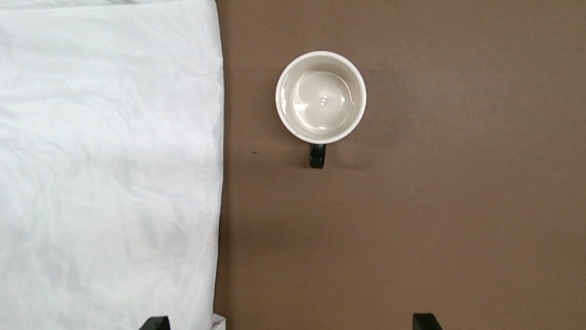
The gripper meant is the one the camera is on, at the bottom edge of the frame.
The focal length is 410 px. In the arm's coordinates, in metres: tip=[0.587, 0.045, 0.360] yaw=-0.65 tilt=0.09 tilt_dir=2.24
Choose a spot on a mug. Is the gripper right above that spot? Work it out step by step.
Mug: pixel (320, 98)
Spot straight below the gripper: (333, 192)
Offset right in the picture ~ -0.015 m
Offset up in the picture ~ 0.118 m
Picture right, in the arm's axes = (cos(yaw), sin(yaw)) = (cos(-0.65), sin(-0.65)) = (0.796, -0.605)
Picture up, in the arm's axes = (-sin(yaw), cos(yaw)) = (0.605, 0.796)
Move = offset right * picture right + offset up * picture up = -0.015 * (0.796, -0.605) + 0.118 * (0.605, 0.796) = (0.059, 0.103) m
Goal = tip + move = (0.587, 0.045) + (0.059, 0.103) = (0.646, 0.148) m
Distance to move = sqrt(0.059**2 + 0.103**2) = 0.119 m
Lined up (within 0.02 m)? 0.119 >= 0.02, so no
